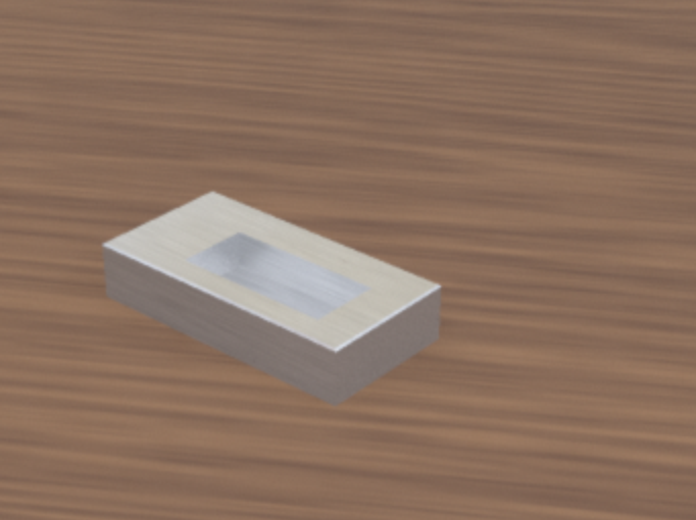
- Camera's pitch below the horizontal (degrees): 29
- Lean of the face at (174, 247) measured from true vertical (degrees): 90
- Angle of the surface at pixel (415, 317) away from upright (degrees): 1
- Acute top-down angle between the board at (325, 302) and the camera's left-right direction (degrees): 40
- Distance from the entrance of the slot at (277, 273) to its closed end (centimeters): 1.0
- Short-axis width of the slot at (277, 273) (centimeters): 2.0
